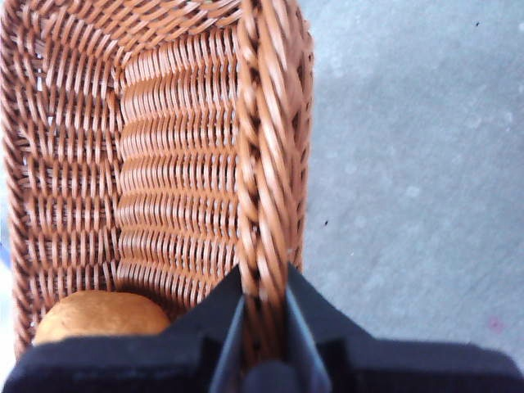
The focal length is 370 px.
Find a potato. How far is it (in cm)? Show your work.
Position in the image: (98, 315)
Edges: (42, 319), (161, 308)
Apparent span = √((161 − 42)² + (319 − 308)²) = 120 px
Actual span ≈ 6.5 cm
Distance = focal length × actual span / apparent span = 370 × 6.5 / 120 = 20.0 cm
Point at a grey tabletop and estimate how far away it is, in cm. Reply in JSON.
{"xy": [409, 164], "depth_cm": 34.8}
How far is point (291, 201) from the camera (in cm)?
11.8
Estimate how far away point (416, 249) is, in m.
0.329
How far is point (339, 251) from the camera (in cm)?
35.4
